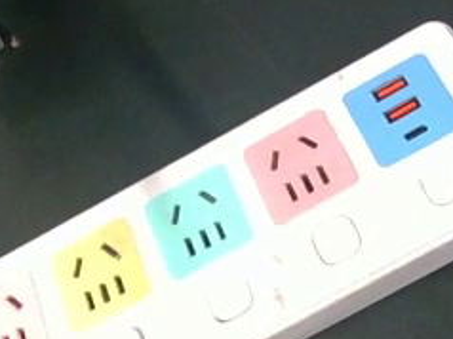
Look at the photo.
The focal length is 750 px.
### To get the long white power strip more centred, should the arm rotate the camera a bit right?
yes

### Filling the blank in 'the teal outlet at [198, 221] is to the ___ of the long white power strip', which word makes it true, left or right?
left

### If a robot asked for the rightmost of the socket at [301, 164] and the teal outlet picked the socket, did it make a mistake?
no

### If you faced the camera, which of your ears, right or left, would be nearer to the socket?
left

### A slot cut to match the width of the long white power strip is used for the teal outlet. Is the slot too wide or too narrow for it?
too wide

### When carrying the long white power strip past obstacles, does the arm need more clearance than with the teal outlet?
yes

